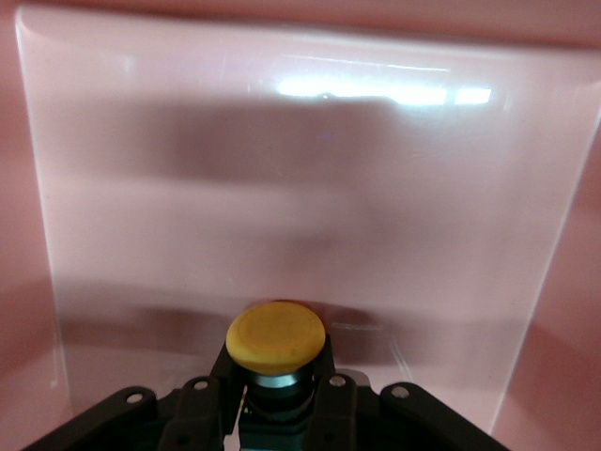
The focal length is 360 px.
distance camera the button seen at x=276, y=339 The camera is 14.1 centimeters from the button seen at x=276, y=339.
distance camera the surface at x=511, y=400 The camera is 16.3 centimeters from the surface at x=511, y=400.
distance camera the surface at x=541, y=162 The camera is 13.5 centimeters from the surface at x=541, y=162.
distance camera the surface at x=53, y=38 The camera is 13.6 centimeters from the surface at x=53, y=38.
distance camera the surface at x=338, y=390 The camera is 11.5 centimeters from the surface at x=338, y=390.
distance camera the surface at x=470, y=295 The camera is 15.4 centimeters from the surface at x=470, y=295.
